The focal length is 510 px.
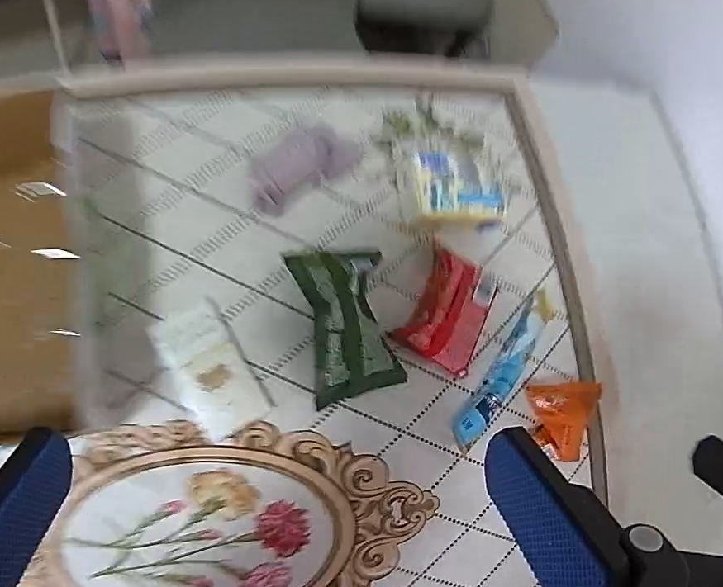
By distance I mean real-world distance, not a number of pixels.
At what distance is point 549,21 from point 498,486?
1.004 meters

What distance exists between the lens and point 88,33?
3.640ft

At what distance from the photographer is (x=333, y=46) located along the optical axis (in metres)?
0.818

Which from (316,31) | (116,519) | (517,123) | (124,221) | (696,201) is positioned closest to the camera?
(116,519)

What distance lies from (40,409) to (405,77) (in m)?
0.470

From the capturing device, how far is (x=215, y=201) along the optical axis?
1.354ft

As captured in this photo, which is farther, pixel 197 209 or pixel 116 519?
pixel 197 209

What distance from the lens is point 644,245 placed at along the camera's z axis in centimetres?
56.0

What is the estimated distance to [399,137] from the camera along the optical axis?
485 millimetres

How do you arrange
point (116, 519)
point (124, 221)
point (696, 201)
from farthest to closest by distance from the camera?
point (696, 201), point (124, 221), point (116, 519)

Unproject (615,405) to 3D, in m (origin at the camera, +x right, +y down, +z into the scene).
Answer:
(0.278, 0.120, 0.489)

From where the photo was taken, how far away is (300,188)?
43.7 cm

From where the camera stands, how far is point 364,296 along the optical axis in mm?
423

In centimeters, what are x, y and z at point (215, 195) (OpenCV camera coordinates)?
(-12.4, -8.4, 41.5)

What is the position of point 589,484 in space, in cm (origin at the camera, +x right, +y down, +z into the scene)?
(24.2, 19.4, 46.1)

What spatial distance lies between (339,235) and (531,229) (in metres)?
0.211

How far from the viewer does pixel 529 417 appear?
0.456m

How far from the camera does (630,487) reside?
0.476 metres

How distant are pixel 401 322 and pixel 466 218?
0.108 metres

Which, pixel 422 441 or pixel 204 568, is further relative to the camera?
pixel 422 441

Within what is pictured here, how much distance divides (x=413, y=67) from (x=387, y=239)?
0.206 meters

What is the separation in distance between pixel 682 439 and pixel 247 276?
54.6cm
